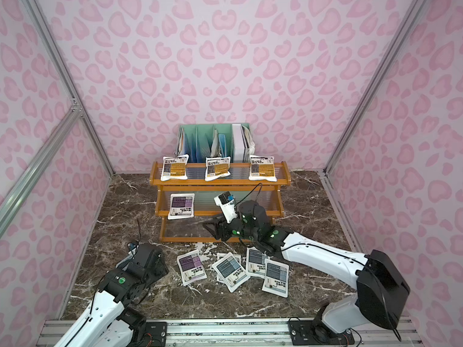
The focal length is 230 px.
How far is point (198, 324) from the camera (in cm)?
78.0
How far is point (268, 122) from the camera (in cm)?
106.0
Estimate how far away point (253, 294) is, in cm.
83.5
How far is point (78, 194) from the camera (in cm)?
99.5
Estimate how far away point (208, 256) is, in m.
0.933
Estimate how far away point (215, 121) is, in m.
1.055
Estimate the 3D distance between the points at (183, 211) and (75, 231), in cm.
49.5
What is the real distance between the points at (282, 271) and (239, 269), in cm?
16.5
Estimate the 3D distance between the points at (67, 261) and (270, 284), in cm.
80.1
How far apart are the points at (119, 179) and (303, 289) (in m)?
0.999
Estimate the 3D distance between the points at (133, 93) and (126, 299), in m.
0.789
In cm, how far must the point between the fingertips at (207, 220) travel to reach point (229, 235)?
10.4
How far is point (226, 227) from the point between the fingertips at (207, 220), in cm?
10.4
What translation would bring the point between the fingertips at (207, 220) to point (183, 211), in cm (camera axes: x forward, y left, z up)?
7.8, 9.4, 2.2
